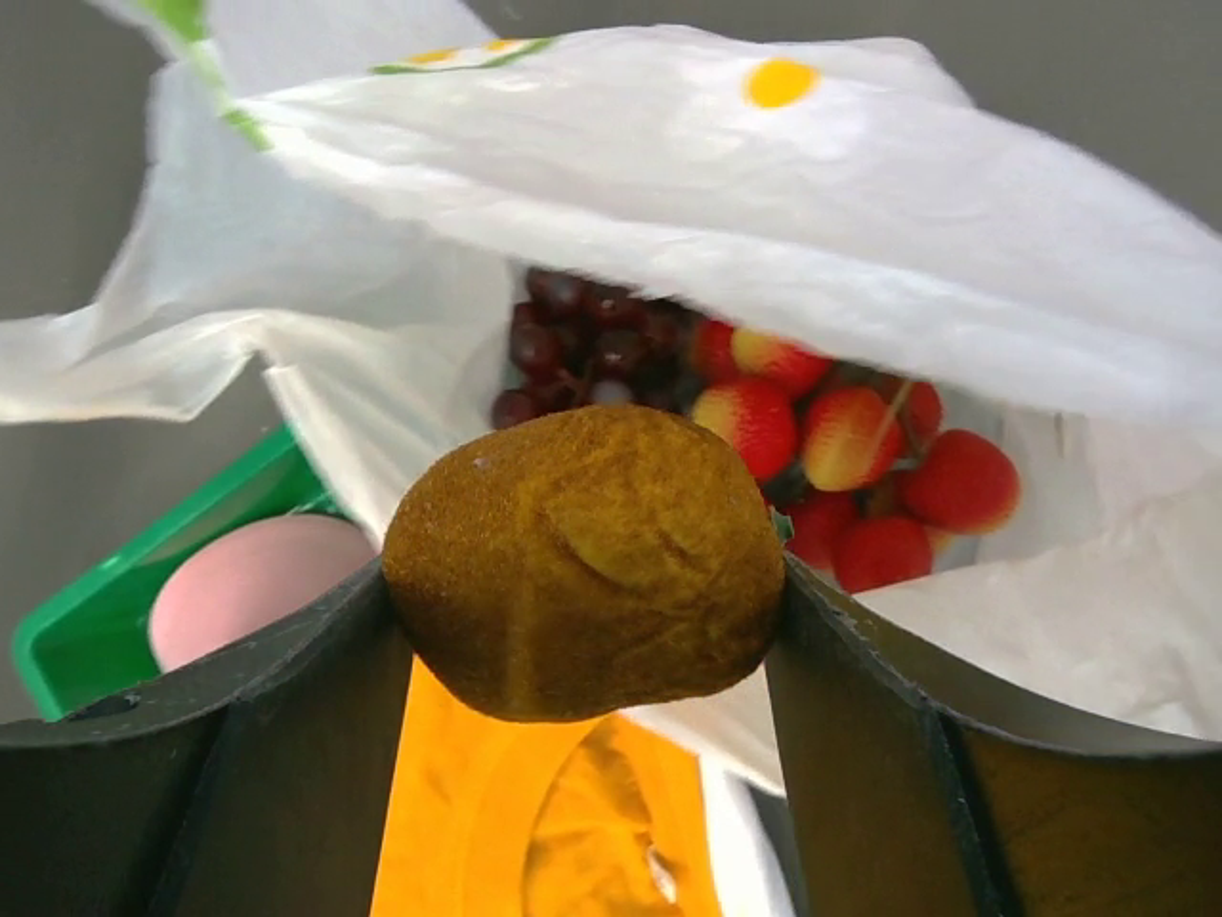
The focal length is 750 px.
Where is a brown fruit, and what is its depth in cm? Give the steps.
Location: (583, 564)
Edge pixels: (394, 601), (772, 525)
Span in pixels = √((772 − 394)² + (601 − 525)²) = 386 px
True span ≈ 6.2 cm
Depth = focal length × true span / span in pixels = 750 × 6.2 / 386 = 12.0 cm
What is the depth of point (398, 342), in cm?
24.1
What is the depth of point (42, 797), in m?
0.047
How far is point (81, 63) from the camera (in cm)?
40.9
